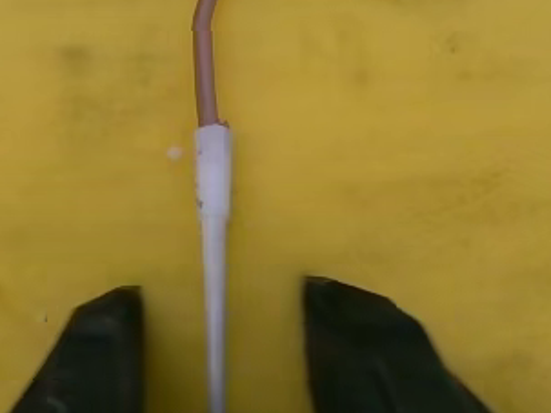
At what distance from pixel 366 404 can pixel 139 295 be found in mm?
37

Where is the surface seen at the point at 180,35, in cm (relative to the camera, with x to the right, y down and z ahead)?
(-1.6, -2.9, 12.2)

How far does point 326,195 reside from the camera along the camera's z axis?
0.113 meters

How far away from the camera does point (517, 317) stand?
10.8 centimetres

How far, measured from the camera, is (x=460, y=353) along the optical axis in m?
0.104

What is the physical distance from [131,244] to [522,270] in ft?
0.192

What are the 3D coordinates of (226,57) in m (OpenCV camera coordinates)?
(-0.009, -0.025, 0.122)

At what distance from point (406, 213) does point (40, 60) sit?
0.065 metres

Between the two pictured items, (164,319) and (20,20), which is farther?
(20,20)

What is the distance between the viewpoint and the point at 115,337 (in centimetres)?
7.9

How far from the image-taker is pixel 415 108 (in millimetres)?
123

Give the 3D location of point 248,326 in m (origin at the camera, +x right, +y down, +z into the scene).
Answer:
(-0.004, 0.017, 0.101)

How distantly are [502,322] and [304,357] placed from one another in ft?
0.098

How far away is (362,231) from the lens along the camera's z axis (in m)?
0.111

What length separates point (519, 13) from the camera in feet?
0.447

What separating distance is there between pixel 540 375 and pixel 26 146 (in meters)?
0.083

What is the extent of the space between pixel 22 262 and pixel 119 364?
0.108ft

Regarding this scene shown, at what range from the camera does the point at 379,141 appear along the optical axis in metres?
0.119

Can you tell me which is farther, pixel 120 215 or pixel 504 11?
pixel 504 11

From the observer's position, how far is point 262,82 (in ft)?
0.395
